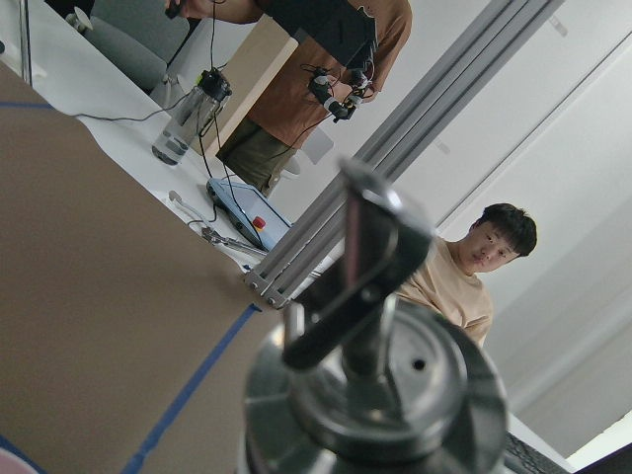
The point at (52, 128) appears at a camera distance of 0.609 metres.
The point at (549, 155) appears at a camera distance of 2.346 metres.
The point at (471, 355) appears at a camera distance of 0.194 metres.
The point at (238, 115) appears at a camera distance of 1.268 metres.
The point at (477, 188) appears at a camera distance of 2.429 metres.
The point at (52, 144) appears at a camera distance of 0.579 metres.
